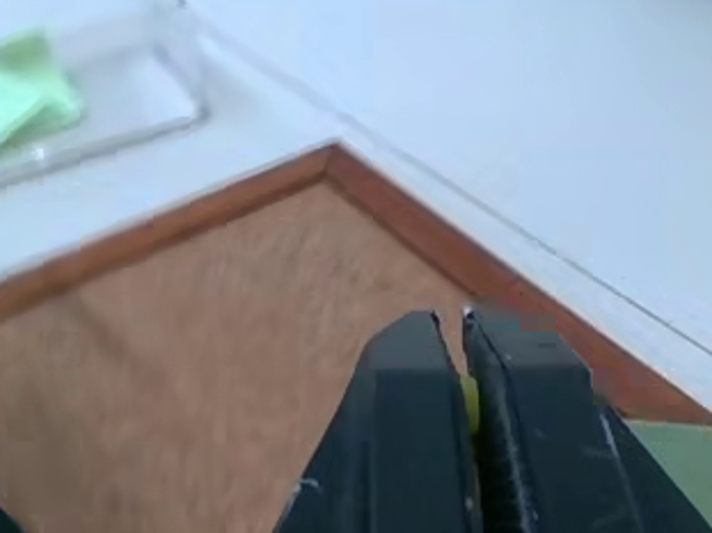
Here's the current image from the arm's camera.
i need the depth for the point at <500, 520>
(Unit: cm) Approximately 6.8 cm.
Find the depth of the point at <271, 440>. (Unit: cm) The depth is 24.1 cm.
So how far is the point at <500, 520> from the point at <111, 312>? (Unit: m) About 0.238 m.
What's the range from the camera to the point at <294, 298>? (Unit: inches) The point at <294, 298> sits about 11.3 in away.
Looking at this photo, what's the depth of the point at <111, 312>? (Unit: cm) The depth is 28.8 cm.
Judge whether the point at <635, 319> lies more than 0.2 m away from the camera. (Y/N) Y
